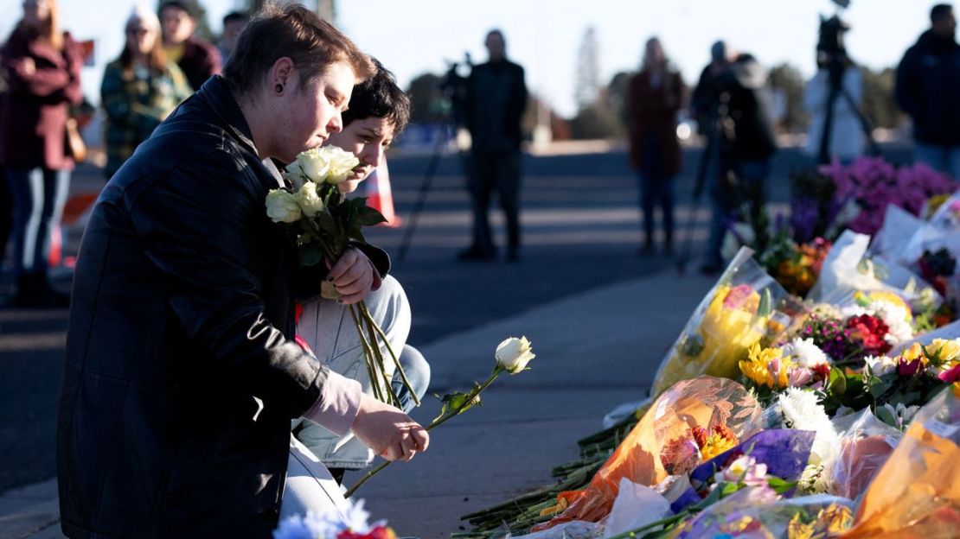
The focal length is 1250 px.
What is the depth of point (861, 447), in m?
2.824
